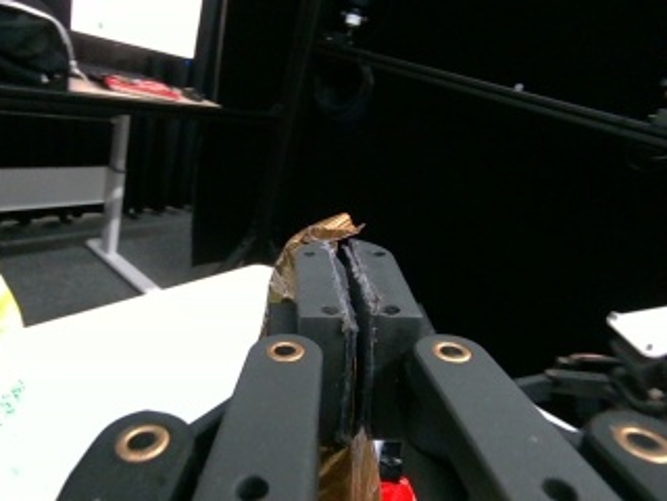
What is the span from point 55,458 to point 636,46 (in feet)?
4.376

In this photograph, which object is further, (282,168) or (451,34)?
(282,168)

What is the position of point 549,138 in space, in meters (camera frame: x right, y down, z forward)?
(0.553, -0.288, 1.205)

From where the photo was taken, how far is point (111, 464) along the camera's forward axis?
5.0 cm

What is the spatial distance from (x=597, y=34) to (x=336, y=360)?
1.327 metres

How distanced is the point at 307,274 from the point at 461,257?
1.337 metres

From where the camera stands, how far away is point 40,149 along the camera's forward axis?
1659mm

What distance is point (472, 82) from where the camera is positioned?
48.66 inches

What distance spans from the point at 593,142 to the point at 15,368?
1270 millimetres

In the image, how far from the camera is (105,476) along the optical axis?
0.158ft

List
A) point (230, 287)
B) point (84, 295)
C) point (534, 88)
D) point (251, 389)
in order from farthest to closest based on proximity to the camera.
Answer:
point (84, 295)
point (534, 88)
point (230, 287)
point (251, 389)

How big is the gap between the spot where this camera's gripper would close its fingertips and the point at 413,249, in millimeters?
1363

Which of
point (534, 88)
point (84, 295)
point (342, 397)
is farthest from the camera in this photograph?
point (84, 295)

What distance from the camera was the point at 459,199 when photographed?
4.442ft

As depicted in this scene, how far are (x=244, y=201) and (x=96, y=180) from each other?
1.986ft

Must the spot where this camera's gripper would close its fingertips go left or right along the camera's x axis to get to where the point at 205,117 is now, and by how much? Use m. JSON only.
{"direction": "left", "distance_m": 0.382}

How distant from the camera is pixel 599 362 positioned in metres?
0.432

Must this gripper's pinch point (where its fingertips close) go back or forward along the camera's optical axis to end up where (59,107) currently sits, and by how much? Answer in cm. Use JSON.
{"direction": "forward", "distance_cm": 85.0}

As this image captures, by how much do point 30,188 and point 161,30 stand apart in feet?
2.395

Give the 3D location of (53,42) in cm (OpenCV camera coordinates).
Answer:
(-63.4, -47.0, 97.2)

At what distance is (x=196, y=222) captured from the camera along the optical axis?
62.33 inches

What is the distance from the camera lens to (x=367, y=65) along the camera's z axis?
4.669ft

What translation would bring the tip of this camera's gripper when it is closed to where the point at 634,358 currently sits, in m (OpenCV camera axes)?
(0.244, 0.080, 0.273)

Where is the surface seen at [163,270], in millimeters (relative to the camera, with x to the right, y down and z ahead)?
(-713, 83, 1849)

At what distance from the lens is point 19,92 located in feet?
2.892

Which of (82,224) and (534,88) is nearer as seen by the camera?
(534,88)

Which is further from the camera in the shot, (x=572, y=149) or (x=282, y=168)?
(x=282, y=168)
